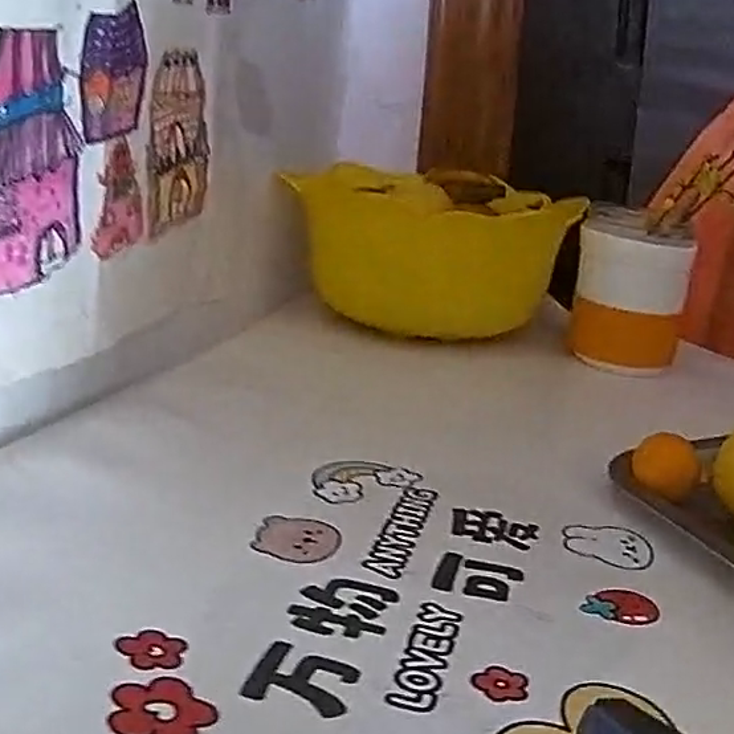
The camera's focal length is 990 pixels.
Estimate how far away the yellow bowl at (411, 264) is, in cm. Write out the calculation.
Real span ≈ 10.8 cm
Edge pixels: (421, 336), (436, 174)
Span in the image = √((436 - 421)² + (336 - 174)²) = 163 px
Distance from the camera = focal length · real span / span in the image = 990 · 10.8 / 163 = 65.6 cm
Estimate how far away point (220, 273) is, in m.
0.60
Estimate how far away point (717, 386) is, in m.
0.63
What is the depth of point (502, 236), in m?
0.59
